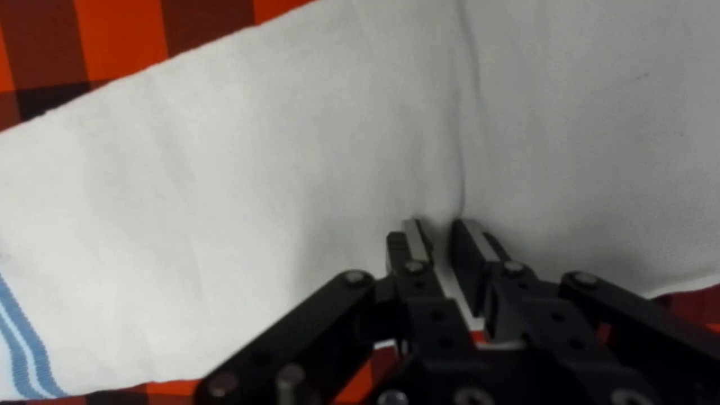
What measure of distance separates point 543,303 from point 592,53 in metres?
0.098

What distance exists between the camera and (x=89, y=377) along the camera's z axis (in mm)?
225

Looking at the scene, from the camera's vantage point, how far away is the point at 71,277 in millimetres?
212

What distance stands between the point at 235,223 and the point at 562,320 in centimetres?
14.1

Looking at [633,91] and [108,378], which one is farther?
[108,378]

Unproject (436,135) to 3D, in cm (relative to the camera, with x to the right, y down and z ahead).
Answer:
(3.1, -2.7, 16.3)

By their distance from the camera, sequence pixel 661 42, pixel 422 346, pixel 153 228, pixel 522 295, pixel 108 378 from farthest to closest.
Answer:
pixel 108 378 > pixel 153 228 > pixel 661 42 > pixel 522 295 > pixel 422 346

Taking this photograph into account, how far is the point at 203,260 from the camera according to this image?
0.197 meters

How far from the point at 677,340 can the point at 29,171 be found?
26.1cm

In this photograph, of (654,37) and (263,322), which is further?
(263,322)

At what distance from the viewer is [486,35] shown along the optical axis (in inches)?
6.10

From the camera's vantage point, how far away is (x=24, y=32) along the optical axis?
0.617 feet

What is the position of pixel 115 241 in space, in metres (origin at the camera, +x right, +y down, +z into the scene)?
(-0.120, 0.019, 0.202)

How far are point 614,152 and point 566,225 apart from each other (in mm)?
32

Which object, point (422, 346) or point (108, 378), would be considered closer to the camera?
point (422, 346)

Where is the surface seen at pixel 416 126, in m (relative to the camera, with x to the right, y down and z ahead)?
(0.023, -0.030, 0.164)

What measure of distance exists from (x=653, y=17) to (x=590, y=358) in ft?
0.407

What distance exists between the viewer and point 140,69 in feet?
0.597

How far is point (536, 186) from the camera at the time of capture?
16.2 centimetres

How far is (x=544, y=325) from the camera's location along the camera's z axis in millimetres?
96

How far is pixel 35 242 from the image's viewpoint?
209 mm

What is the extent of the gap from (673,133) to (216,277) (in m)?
0.198

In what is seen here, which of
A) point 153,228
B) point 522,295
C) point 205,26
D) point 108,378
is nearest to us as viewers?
point 522,295
